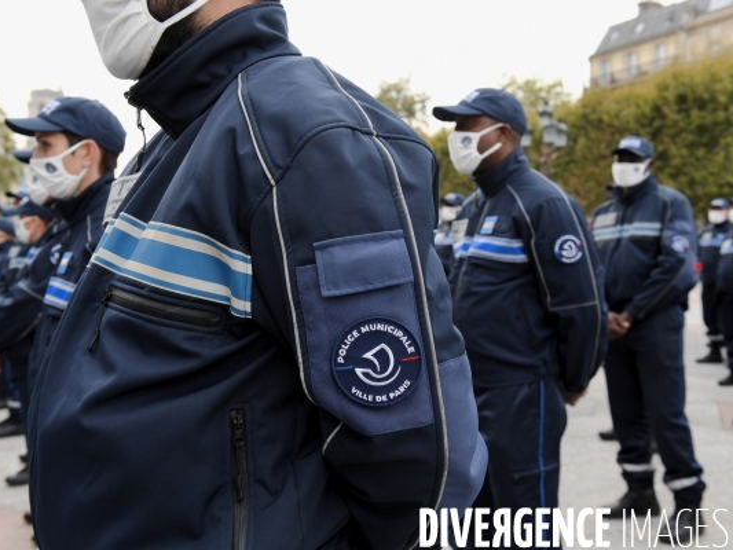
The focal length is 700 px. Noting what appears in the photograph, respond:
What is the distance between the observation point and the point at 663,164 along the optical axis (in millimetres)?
25516

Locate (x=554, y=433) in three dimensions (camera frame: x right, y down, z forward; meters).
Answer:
(0.91, 0.76, 3.36)

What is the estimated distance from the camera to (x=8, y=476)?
5874 millimetres

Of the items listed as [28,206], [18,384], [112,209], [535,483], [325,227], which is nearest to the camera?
[325,227]

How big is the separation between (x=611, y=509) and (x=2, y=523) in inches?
165

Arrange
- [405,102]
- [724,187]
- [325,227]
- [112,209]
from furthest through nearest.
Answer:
[405,102]
[724,187]
[112,209]
[325,227]

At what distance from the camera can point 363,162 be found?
47.4 inches

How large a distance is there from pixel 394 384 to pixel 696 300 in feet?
65.3

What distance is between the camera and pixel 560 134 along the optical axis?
1548 cm

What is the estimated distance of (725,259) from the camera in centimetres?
953

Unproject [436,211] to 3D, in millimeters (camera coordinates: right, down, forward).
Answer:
(146, -133, 1456)

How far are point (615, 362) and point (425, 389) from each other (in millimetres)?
4140

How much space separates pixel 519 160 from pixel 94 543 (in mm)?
2927

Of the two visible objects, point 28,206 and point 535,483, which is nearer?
point 535,483

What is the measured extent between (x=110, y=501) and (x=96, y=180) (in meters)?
2.62

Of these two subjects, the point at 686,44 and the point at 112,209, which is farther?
the point at 686,44

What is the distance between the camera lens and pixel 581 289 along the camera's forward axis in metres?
3.34

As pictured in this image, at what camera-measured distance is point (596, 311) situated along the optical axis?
339cm

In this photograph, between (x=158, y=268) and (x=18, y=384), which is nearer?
(x=158, y=268)

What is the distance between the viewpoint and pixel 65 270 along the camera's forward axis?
3256 millimetres

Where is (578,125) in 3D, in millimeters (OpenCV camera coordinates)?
(8341, -5876, 27540)

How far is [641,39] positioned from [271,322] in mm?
74245

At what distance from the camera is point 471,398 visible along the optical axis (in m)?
1.42
